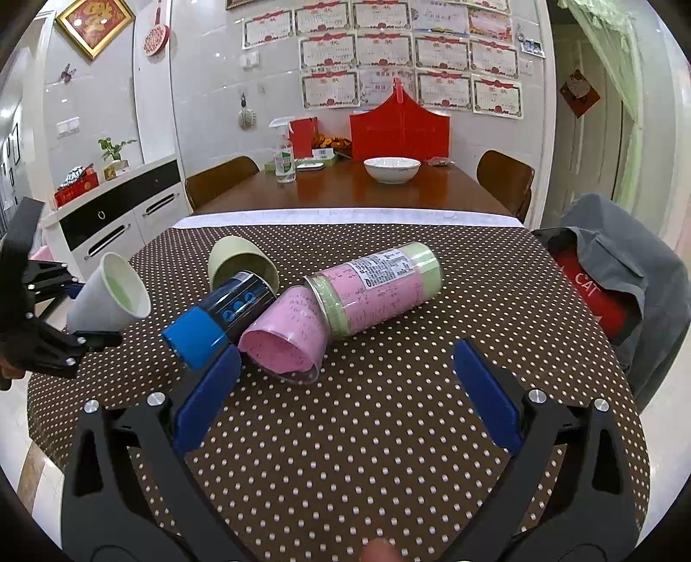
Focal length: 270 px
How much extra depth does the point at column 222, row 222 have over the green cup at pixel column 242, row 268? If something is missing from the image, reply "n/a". 28.6 centimeters
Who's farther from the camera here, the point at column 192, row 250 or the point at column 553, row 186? the point at column 553, row 186
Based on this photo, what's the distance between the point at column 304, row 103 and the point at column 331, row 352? 124.8 centimeters
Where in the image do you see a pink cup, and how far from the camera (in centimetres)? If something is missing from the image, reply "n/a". column 290, row 337, 18.5 centimeters
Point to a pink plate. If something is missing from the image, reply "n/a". n/a
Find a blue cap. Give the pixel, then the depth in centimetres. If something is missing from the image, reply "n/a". column 195, row 337, 18.7 centimeters
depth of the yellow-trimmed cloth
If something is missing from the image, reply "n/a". n/a
